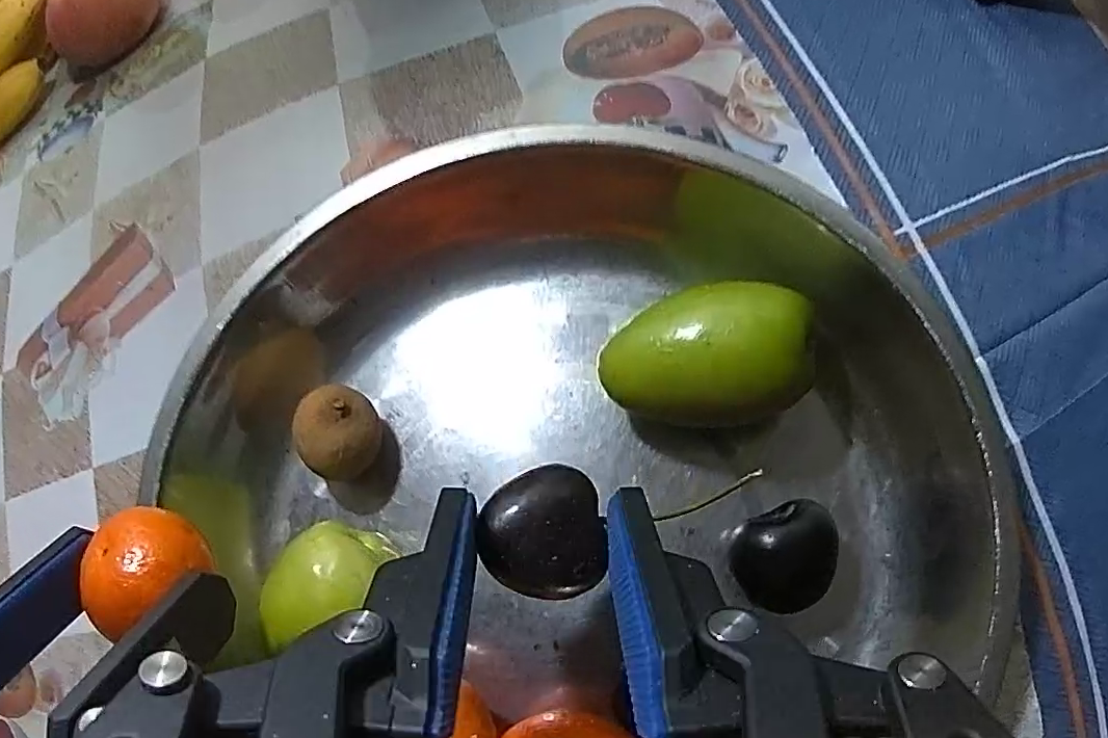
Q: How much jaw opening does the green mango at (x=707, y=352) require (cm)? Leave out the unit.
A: 3.6
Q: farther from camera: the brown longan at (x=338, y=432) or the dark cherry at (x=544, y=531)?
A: brown longan
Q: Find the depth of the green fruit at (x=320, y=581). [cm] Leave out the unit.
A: 14.0
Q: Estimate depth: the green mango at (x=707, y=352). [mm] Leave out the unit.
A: 146
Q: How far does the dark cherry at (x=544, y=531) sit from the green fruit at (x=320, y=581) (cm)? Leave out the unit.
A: 6.1
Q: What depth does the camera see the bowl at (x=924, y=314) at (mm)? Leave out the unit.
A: 139
